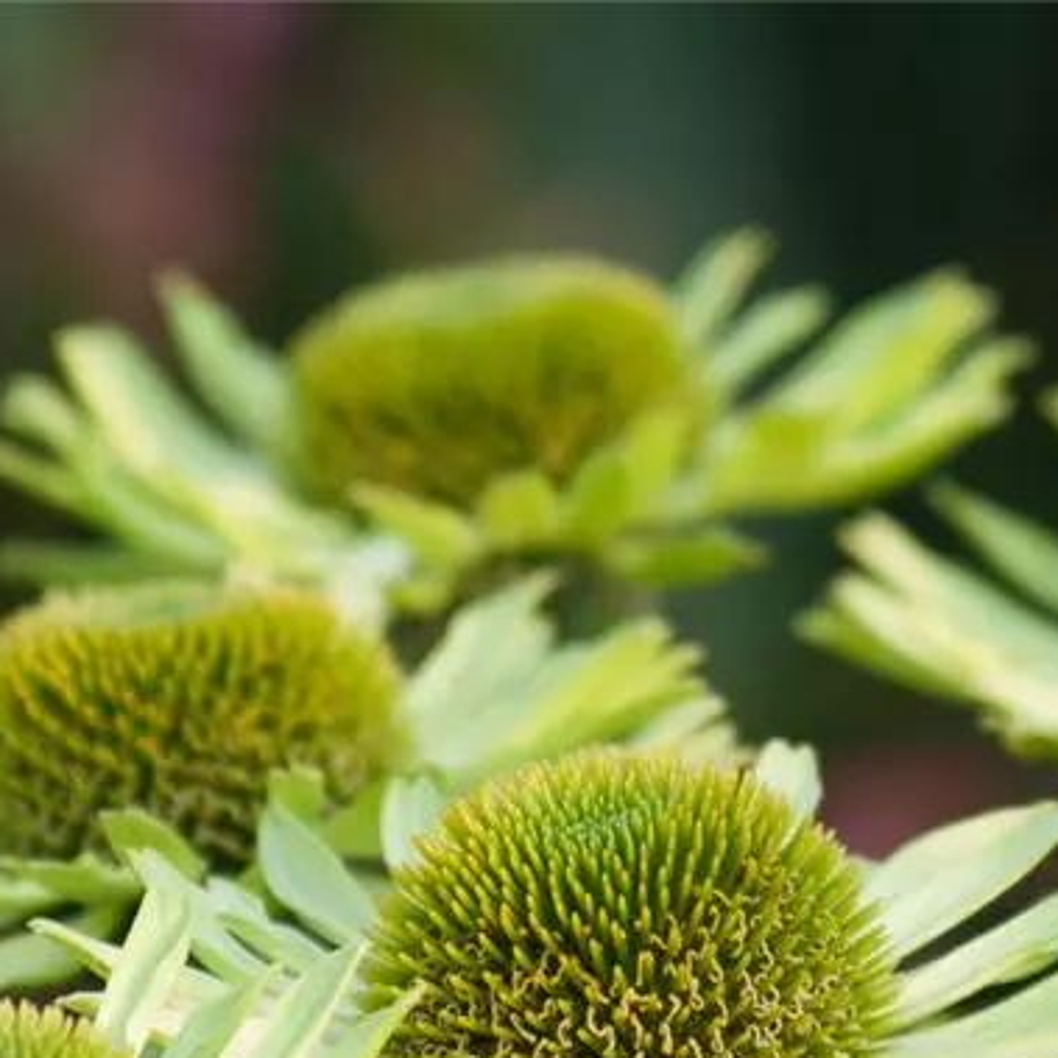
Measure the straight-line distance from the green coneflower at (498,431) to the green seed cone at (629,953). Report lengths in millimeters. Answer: ~152 millimetres
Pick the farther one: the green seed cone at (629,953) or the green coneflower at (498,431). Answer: the green coneflower
